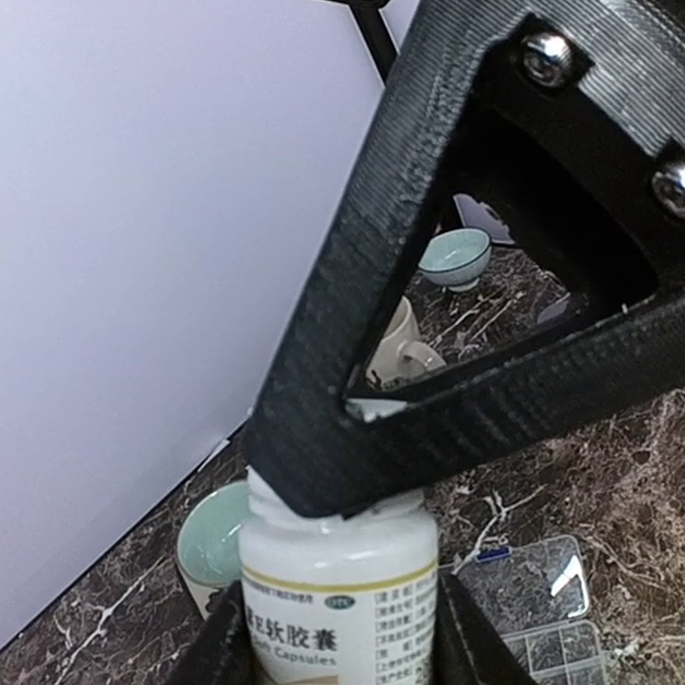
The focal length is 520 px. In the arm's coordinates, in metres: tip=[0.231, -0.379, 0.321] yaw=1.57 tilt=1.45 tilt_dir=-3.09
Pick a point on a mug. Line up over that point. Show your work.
Mug: pixel (207, 543)
Spot straight below the gripper: (345, 600)
Offset right in the image ~ -0.248 m
Offset up in the image ~ 0.234 m
Image right, in the arm's axes = (cos(yaw), sin(yaw)) = (cos(1.57), sin(1.57)) = (0.001, 1.000)
Image up, in the arm's axes = (-sin(yaw), cos(yaw)) = (-1.000, 0.001)
Move = offset right * image right + offset up * image up = -0.248 * (0.001, 1.000) + 0.234 * (-1.000, 0.001) = (-0.234, -0.248) m
Goal = tip + move = (0.231, -0.379) + (-0.234, -0.248) = (-0.003, -0.627) m
Distance to move = sqrt((-0.234)**2 + (-0.248)**2) = 0.341 m
Lined up already (within 0.02 m)? 0.341 >= 0.02, so no
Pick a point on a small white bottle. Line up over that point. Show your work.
Small white bottle: pixel (338, 591)
Spot straight below the gripper: (345, 600)
Offset right in the image ~ 0.009 m
Offset up in the image ~ -0.013 m
Image right, in the arm's axes = (cos(yaw), sin(yaw)) = (cos(1.57), sin(1.57)) = (0.001, 1.000)
Image up, in the arm's axes = (-sin(yaw), cos(yaw)) = (-1.000, 0.001)
Move = offset right * image right + offset up * image up = 0.009 * (0.001, 1.000) + (-0.013) * (-1.000, 0.001) = (0.013, 0.009) m
Goal = tip + move = (0.231, -0.379) + (0.013, 0.009) = (0.244, -0.370) m
Distance to move = sqrt(0.013**2 + 0.009**2) = 0.016 m
Lined up already (within 0.02 m)? 0.016 < 0.02, so yes
